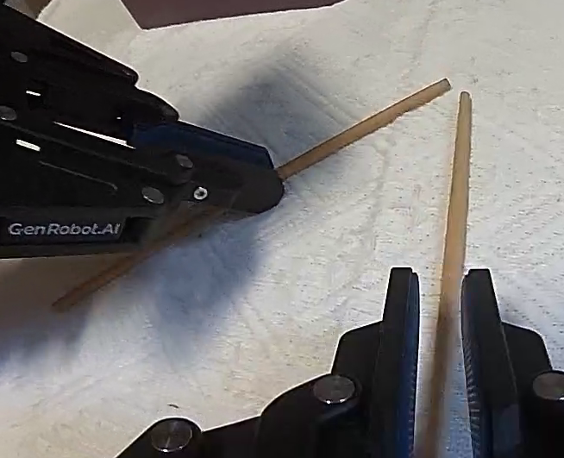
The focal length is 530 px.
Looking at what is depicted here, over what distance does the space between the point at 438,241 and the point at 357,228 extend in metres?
0.03

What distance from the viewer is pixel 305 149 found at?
217 millimetres

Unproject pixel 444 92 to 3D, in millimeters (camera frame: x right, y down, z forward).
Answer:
(64, -54, 199)

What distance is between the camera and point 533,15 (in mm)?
200

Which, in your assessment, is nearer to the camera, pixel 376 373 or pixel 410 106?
pixel 376 373

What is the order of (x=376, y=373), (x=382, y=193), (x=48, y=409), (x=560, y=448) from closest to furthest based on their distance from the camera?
1. (x=560, y=448)
2. (x=376, y=373)
3. (x=382, y=193)
4. (x=48, y=409)

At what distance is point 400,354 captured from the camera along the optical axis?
9.4cm

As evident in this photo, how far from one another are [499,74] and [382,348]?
5.67 inches

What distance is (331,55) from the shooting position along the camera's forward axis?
24.3 cm

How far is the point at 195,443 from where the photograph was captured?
78 mm

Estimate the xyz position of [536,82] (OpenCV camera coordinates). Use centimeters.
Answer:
(9.7, -5.6, 18.1)

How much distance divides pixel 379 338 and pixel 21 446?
19.4 cm

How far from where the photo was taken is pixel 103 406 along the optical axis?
0.20 m

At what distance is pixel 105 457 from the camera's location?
184 millimetres

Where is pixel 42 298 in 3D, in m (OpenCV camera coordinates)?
(-0.122, 0.038, 0.247)

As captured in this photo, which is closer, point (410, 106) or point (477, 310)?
point (477, 310)

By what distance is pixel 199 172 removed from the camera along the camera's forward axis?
0.17m

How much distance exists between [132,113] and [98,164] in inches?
1.94

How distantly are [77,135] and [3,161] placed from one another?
2.6 cm

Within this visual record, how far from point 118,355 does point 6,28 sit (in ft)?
0.42

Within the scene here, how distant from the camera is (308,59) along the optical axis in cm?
25.0

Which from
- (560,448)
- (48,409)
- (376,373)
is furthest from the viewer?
(48,409)

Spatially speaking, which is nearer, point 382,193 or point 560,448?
point 560,448
